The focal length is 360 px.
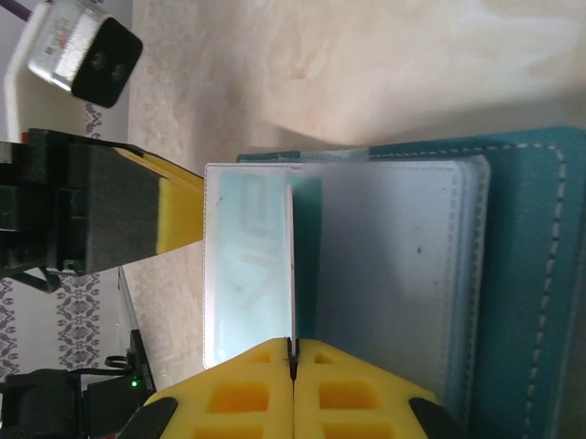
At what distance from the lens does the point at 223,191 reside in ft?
0.467

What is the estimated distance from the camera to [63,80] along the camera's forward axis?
168 mm

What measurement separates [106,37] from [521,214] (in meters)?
0.192

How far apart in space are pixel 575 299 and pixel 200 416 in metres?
0.070

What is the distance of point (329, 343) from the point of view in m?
0.104

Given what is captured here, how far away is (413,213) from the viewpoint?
0.081 meters

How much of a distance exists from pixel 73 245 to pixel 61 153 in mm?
43

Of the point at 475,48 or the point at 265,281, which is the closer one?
the point at 475,48

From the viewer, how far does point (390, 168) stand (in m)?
0.086

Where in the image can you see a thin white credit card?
(288, 265)

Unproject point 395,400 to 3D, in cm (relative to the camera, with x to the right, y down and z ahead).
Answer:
(1.8, 3.1, 6.3)

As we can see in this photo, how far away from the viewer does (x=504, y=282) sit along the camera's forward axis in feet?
0.245

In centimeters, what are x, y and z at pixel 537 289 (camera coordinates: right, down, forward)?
(4.8, 1.3, 7.0)

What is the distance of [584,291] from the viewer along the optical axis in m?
0.066

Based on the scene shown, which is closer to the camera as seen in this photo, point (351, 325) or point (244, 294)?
point (351, 325)

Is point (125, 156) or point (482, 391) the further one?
point (125, 156)

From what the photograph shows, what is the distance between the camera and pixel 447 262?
76mm

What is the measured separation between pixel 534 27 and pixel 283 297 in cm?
9.4
